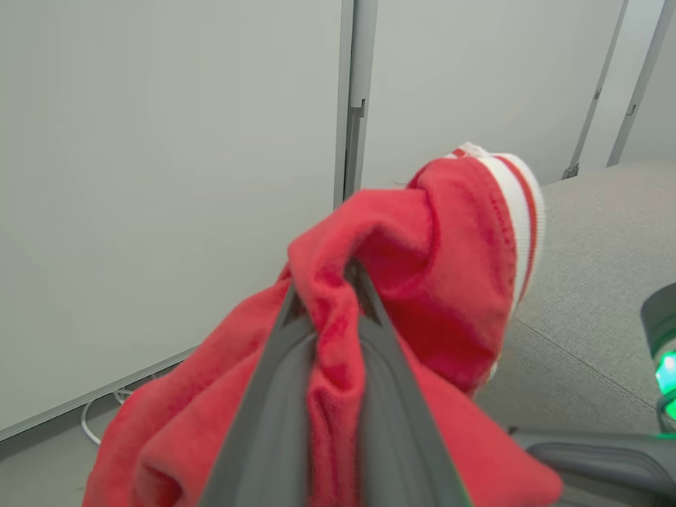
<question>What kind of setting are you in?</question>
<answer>I'm in an indoor space with plain, pale wall panels and a grey surface to the right.</answer>
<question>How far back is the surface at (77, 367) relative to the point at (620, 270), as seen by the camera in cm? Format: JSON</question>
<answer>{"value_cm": 13.3}</answer>
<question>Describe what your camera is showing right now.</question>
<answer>A gripper is holding up a piece of red fabric with a white-and-red striped ribbed edge, in front of pale panels and a grey surface, with part of a dark device with a green light at the right.</answer>
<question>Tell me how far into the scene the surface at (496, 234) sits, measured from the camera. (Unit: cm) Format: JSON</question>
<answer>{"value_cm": 10.2}</answer>
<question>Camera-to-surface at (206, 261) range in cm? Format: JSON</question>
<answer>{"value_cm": 66.4}</answer>
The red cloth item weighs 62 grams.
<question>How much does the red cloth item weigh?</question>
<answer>62 grams</answer>
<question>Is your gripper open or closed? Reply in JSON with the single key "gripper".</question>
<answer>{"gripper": "closed"}</answer>
